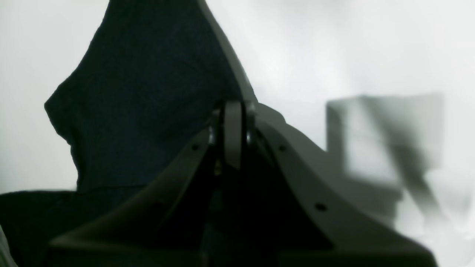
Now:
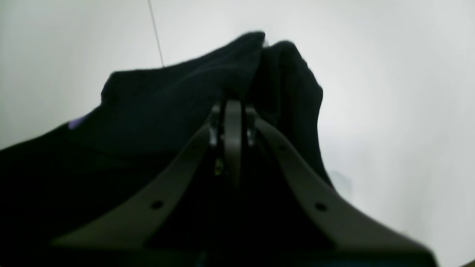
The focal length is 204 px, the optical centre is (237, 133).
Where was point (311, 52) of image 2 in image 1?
out of view
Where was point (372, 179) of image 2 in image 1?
out of view
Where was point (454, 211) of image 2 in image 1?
out of view
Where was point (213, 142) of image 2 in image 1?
on the gripper
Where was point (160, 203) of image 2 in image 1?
on the gripper
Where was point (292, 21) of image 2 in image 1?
out of view
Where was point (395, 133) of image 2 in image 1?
out of view
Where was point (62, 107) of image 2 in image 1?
out of view
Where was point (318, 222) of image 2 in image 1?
on the gripper
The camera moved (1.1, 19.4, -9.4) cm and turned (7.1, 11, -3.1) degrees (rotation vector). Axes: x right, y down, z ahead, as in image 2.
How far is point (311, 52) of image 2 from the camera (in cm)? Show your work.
Same point in image 1: out of view, so can't triangulate
Estimated depth: about 18.6 cm
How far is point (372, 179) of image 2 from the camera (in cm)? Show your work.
Same point in image 1: out of view, so can't triangulate
Estimated depth: about 17.5 cm
